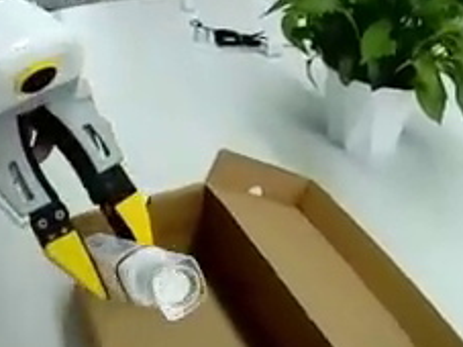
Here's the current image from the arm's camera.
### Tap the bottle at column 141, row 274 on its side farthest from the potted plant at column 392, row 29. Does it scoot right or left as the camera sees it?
Right

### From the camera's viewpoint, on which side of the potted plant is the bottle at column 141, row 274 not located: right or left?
Right

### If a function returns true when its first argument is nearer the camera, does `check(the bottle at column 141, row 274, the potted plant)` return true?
Yes

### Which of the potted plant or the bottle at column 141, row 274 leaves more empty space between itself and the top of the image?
The bottle

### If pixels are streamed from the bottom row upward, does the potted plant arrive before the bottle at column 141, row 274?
No

